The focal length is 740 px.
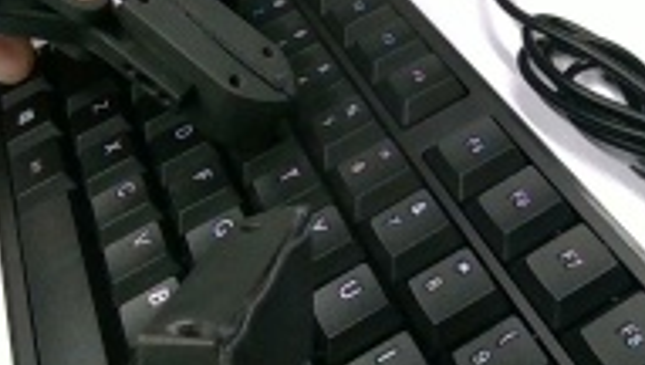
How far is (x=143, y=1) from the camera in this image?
182 millimetres

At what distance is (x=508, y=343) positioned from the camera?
13.1 cm

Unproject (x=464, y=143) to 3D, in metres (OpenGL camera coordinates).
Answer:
(0.033, 0.009, -0.165)

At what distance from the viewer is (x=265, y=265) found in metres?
0.08

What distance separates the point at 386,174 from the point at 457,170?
0.02 meters

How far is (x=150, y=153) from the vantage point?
207 millimetres

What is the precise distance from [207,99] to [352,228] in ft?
0.16

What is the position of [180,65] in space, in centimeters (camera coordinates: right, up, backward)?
(-3.2, 2.7, -17.9)

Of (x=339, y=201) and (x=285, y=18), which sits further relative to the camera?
(x=285, y=18)

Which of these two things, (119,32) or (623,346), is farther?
(119,32)

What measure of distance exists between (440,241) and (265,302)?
8.1 cm

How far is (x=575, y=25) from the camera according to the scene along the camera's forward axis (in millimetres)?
208

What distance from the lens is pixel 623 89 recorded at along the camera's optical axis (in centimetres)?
18.3

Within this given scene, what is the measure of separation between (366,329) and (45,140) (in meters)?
0.12

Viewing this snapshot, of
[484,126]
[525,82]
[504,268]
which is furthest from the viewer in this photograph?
[525,82]

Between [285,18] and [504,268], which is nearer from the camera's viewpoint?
[504,268]

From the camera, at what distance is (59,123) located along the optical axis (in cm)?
22.7

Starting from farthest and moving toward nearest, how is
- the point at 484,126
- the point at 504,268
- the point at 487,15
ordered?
the point at 487,15 → the point at 484,126 → the point at 504,268

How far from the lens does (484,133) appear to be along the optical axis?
16.4 centimetres

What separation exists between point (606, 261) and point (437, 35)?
0.289ft

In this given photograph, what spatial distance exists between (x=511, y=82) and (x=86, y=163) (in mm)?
118

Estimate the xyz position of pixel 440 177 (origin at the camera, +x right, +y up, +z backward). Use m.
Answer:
(0.027, 0.001, -0.166)

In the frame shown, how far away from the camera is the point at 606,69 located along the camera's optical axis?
0.594 ft
